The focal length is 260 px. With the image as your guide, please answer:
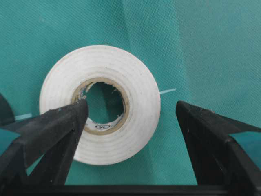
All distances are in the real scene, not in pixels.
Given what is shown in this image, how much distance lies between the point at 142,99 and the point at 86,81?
0.037 metres

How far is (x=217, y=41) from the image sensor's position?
18.5cm

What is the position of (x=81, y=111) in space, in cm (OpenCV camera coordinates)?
(-2.7, 0.9, 15.3)

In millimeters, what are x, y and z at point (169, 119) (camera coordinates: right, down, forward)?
(31, 17, 187)

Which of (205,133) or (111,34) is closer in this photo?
(205,133)

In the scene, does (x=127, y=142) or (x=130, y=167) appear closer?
(x=127, y=142)

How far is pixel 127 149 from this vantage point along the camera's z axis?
0.169 meters

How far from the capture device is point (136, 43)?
0.594ft

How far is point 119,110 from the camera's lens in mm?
181

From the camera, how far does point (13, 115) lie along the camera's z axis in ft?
0.608

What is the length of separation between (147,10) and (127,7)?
0.014 meters

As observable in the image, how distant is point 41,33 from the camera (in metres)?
0.181

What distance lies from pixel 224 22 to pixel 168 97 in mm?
66

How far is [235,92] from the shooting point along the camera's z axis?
0.190m

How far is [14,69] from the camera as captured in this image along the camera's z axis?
0.184m

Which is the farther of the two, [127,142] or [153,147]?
[153,147]
